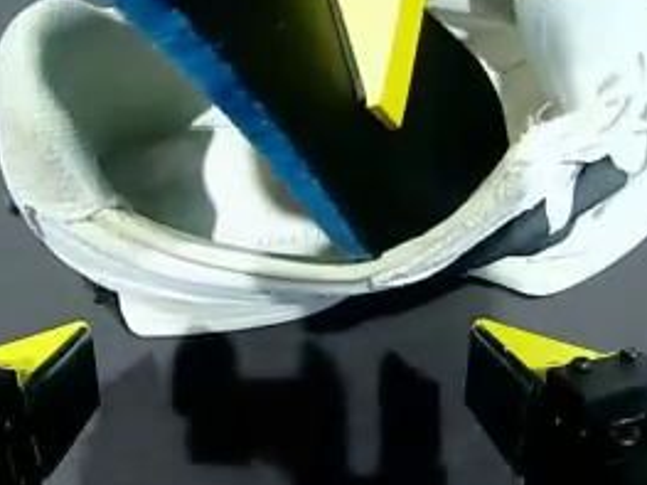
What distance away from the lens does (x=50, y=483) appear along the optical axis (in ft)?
0.580

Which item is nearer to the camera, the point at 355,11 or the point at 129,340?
the point at 355,11

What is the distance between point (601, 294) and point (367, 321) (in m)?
0.101

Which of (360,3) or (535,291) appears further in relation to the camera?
(535,291)

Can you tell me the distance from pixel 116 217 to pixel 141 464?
119 millimetres

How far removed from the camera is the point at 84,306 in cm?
19.5

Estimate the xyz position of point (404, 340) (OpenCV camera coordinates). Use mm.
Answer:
(31, 38, 195)

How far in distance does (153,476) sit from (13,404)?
0.417 ft

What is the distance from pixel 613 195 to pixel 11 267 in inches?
9.29

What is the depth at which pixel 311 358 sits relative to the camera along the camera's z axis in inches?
7.59

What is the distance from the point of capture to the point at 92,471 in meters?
0.179

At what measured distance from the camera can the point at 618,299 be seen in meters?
0.199

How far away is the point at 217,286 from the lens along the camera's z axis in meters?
0.123

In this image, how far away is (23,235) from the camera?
0.200m

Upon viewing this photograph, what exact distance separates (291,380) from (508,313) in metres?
0.087

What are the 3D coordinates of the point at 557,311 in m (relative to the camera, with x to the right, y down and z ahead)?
(0.095, 0.031, 0.198)

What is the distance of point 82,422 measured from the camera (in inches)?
4.13

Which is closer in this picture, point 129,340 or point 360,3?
point 360,3

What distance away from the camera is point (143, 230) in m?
0.112

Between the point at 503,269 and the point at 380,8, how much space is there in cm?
11.4

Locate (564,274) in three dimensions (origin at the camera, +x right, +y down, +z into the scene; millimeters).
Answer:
(92, 15, 186)
